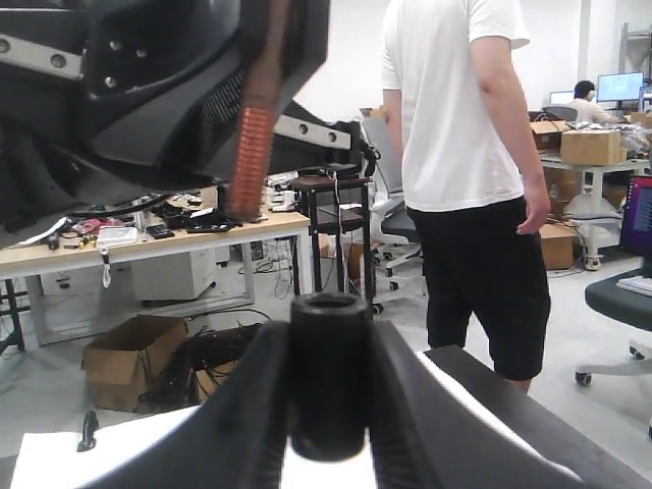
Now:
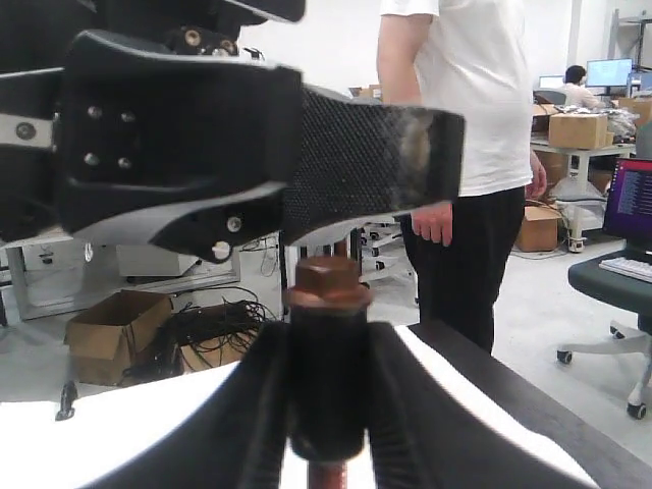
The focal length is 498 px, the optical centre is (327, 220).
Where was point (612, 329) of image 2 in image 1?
[632, 349]
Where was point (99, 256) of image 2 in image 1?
[115, 280]
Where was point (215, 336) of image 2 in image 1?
[230, 360]
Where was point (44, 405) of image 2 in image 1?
[67, 436]
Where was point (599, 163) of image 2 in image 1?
[613, 179]
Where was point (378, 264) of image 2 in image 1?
[392, 284]
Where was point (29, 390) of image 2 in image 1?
[46, 416]
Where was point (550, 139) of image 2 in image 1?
[562, 155]
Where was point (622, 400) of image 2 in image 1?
[644, 423]
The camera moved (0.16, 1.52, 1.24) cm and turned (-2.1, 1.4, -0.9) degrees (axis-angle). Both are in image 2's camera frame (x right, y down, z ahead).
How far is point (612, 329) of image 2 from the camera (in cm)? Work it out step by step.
Match in image 1: (632, 349)
Lens distortion: small
With the camera's turn undone = (632, 349) rotated by (2.1, -1.4, 0.9) degrees = (611, 333)
Disparity in y = 333 − 329 = 4 px, too small to triangulate
Depth by eye ≈ 211.5 cm
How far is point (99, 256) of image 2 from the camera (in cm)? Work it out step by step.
Match in image 1: (115, 280)
Lens distortion: small
With the camera's turn undone = (115, 280) rotated by (2.1, -1.4, 0.9) degrees = (100, 259)
Disparity in y = 259 − 256 = 3 px, too small to triangulate
Depth by eye ≈ 334.3 cm
